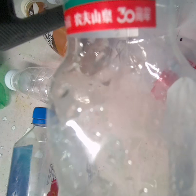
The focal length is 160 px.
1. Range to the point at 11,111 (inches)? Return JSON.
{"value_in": 12.5}
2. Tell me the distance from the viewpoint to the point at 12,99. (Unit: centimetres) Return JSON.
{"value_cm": 32.0}
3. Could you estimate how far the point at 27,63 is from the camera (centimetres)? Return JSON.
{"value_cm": 32.0}
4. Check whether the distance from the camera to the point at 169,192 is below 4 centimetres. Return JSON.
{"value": false}
